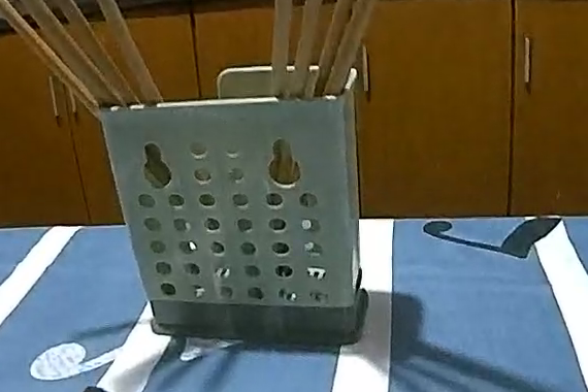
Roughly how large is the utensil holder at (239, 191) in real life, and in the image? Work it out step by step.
Physical size ~ 15.7 cm
Edge pixels: (226, 70), (240, 339)
Size in pixels = sqrt((240 - 226)**2 + (339 - 70)**2) = 269 px
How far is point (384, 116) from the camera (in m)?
1.519
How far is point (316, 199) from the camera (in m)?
0.319
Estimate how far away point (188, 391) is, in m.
0.317
